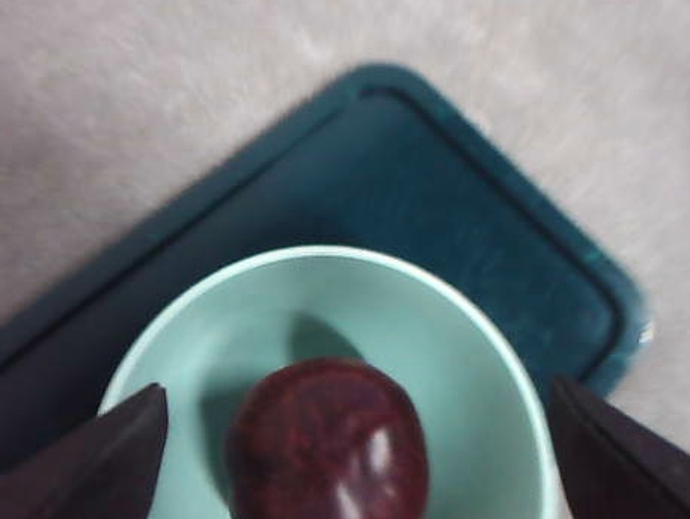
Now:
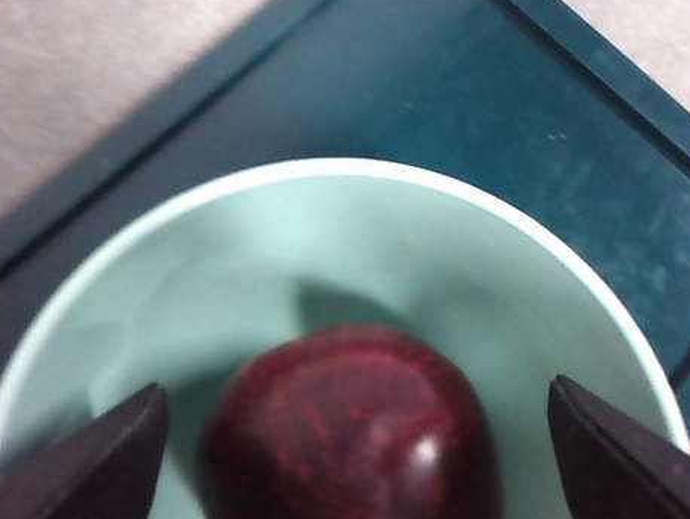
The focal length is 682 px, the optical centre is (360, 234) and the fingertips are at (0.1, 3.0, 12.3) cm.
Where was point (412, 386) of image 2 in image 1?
[374, 394]
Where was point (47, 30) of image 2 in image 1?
[111, 136]
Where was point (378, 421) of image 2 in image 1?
[352, 413]
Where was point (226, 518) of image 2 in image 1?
[248, 476]
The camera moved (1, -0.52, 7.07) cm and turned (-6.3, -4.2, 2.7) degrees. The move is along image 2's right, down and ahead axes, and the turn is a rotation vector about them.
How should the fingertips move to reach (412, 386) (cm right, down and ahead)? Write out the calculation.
Same point in image 1: (374, 394)
Lens distortion: small
With the camera's turn undone = (374, 394) rotated by (6.3, 4.2, -2.7) degrees = (429, 315)
Disparity in y = 315 - 386 = -71 px
Pixels from centre = 315 - 234 = 81 px
Depth = (focal length × move down - pixels from centre × move ahead) / disparity = (682 × (-0.52) - 81 × 7.07) / (-71) = (-354.64 - 572.67) / (-71) = -927.31 / (-71) = 13.1 cm
Right of the camera = (x - centre x) × depth / focal length = (412 - 360) × 13.1 / 682 = 1.0 cm
Down from the camera = (y - centre y) × depth / focal length = (386 - 234) × 13.1 / 682 = 2.9 cm
Offset = (right, down, depth) - fingertips = (1.0, 2.9, 13.1) - (0.1, 3.0, 12.3) = (0.9, -0.1, 0.8) cm
Is that point where the fingertips would close? maybe
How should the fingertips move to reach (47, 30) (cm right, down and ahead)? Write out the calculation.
Same point in image 1: (111, 136)
Lens distortion: small
With the camera's turn undone = (111, 136) rotated by (6.3, 4.2, -2.7) degrees = (156, 72)
Disparity in x = 156 - 47 = 109 px
Pixels from centre = 156 - 360 = -204 px
Depth = (focal length × move right - pixels from centre × move ahead) / disparity = (682 × 1 - (-204) × 7.07) / 109 = (682 - (-1442.28)) / 109 = 2124.28 / 109 = 19.5 cm
Right of the camera = (x - centre x) × depth / focal length = (47 - 360) × 19.5 / 682 = -8.9 cm
Down from the camera = (y - centre y) × depth / focal length = (30 - 234) × 19.5 / 682 = -5.8 cm
Offset = (right, down, depth) - fingertips = (-8.9, -5.8, 19.5) - (0.1, 3.0, 12.3) = (-9.0, -8.8, 7.2) cm
Is that point where the fingertips would close? no
